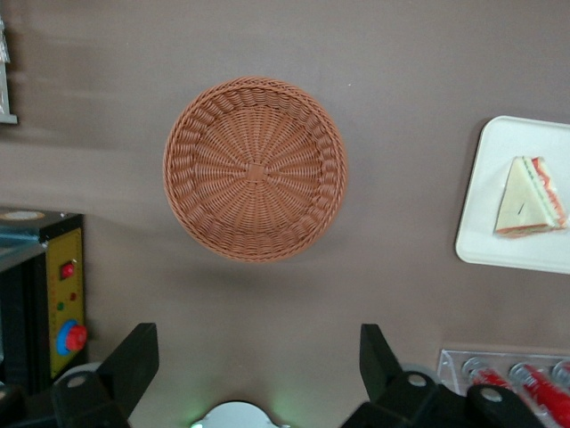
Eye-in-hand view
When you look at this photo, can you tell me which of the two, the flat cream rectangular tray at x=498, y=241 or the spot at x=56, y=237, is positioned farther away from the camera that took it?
the flat cream rectangular tray at x=498, y=241

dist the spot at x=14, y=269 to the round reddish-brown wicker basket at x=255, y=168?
377 mm

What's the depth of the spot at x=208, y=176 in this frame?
591 mm

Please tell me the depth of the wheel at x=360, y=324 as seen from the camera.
no wheel in view

